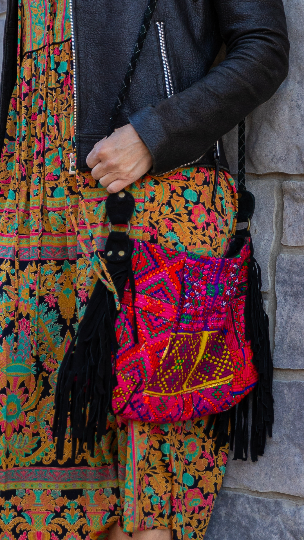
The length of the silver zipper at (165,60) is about 116 millimeters.
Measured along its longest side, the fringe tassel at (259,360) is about 363 millimeters.
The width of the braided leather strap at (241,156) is 10 millimeters.
